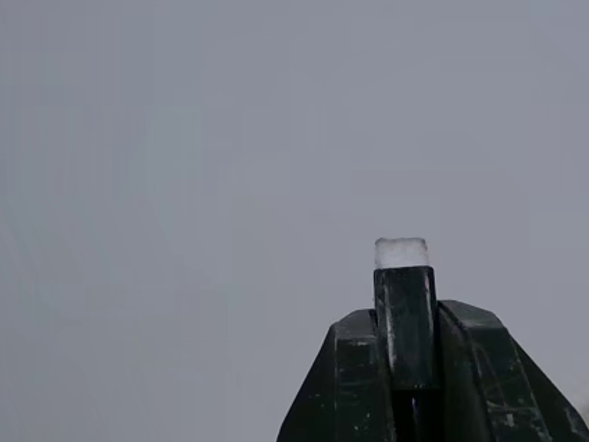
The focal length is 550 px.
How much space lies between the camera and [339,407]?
6.6cm

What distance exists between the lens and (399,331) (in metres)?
0.085

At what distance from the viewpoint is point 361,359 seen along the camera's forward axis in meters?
0.074

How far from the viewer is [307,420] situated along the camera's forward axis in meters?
0.066

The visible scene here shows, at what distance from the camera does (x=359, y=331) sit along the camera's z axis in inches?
3.23

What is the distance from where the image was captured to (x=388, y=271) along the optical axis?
0.095m

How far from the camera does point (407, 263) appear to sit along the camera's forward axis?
9.6 centimetres

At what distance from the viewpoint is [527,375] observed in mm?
67
